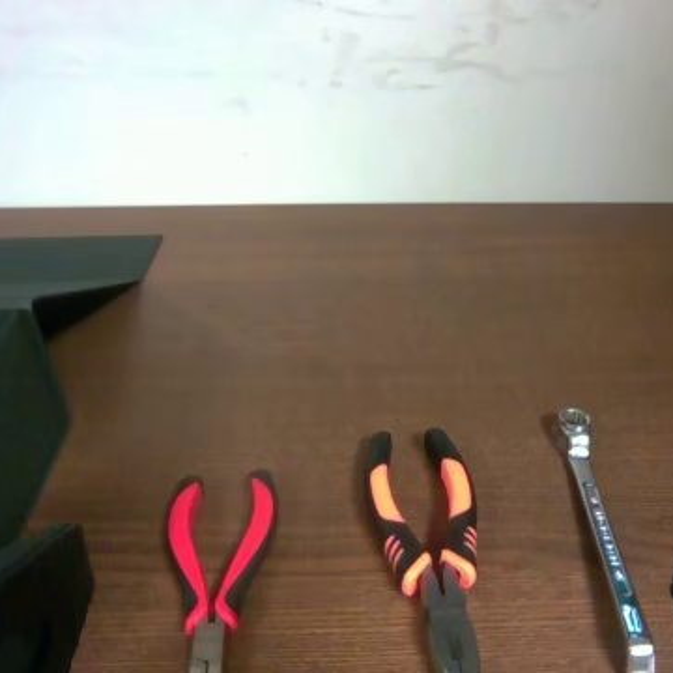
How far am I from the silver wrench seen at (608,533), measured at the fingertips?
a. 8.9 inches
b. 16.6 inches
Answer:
a
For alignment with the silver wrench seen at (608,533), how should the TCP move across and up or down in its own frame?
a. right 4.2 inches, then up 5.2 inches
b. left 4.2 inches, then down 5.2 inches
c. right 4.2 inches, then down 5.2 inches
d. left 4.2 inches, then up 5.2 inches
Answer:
c
